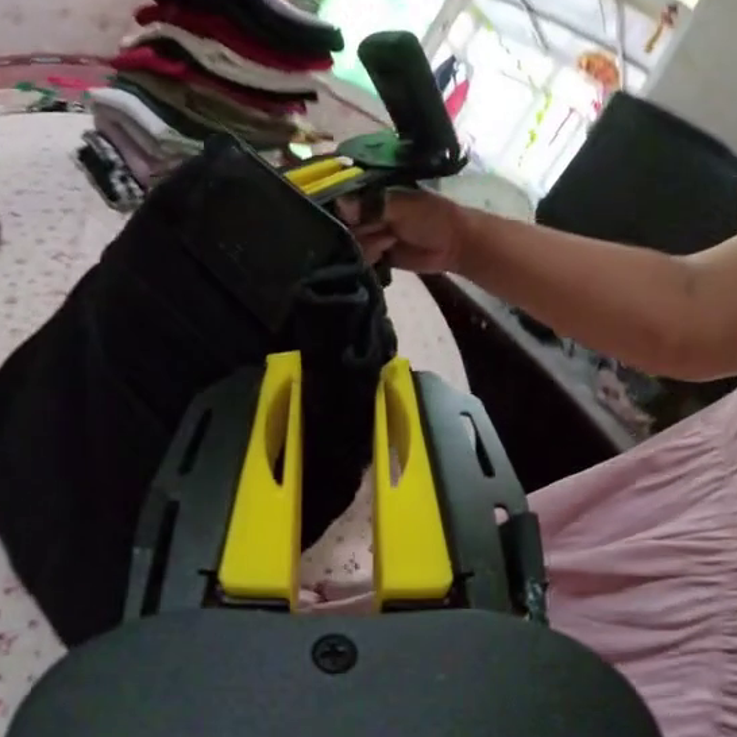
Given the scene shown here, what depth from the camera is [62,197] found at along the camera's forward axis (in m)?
0.591

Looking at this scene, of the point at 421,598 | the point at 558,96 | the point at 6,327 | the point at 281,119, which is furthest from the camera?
the point at 558,96

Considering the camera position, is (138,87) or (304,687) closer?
(304,687)

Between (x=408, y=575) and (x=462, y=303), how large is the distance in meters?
1.102

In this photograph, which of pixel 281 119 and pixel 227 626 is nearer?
pixel 227 626

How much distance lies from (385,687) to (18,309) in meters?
0.632

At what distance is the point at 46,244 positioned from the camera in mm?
496

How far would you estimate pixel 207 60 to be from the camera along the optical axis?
55.3cm

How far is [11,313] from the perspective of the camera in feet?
1.273

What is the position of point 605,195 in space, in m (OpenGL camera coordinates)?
(0.932, 0.661, -1.235)

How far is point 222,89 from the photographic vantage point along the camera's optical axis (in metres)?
0.636

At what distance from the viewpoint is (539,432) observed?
3.526 ft

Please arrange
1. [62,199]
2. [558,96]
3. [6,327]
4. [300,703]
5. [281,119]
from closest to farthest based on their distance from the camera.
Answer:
[300,703]
[6,327]
[62,199]
[281,119]
[558,96]

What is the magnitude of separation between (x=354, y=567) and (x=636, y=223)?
1468mm

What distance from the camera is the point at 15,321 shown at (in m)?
0.386

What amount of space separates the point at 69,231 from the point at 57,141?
20.49 inches

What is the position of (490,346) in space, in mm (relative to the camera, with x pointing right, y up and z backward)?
(362, 65, -1097)

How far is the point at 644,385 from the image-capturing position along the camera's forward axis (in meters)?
1.154

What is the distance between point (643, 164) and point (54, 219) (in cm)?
177.0

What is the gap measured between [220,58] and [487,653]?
89.9 centimetres

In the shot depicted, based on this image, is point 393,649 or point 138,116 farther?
point 138,116

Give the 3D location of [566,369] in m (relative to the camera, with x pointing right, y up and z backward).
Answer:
(0.616, -0.004, -1.102)

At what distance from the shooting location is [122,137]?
2.160 feet
